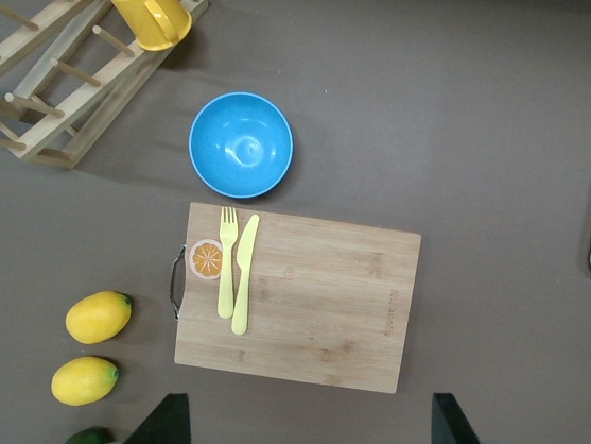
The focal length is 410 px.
Question: Am I, at my fingertips, closer than 30cm to the cutting board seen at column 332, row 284? True or false?
Answer: False

